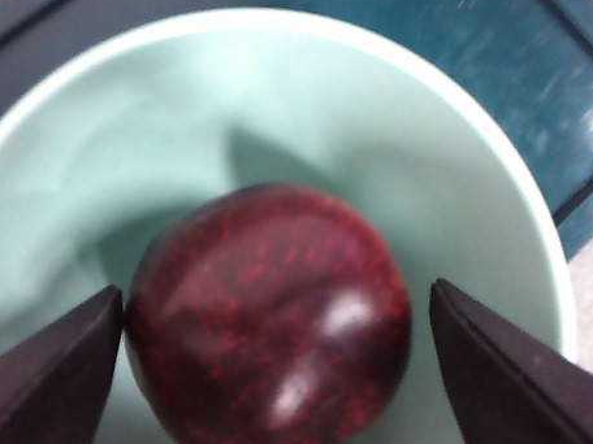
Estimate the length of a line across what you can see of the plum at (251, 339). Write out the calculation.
True size ≈ 5.0 cm
Edges: (156, 413), (382, 240)
Size in the image = √((382 − 156)² + (413 − 240)²) = 285 px
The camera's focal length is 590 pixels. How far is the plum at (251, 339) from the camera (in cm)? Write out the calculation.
Distance = focal length × true size ÷ size in the image = 590 × 5.0 ÷ 285 = 10.4 cm
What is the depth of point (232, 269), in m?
0.099
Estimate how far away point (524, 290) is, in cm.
12.4
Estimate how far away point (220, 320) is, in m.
0.096
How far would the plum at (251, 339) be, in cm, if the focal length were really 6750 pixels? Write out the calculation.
Distance = focal length × true size ÷ size in the image = 6750 × 5.0 ÷ 285 = 118.4 cm
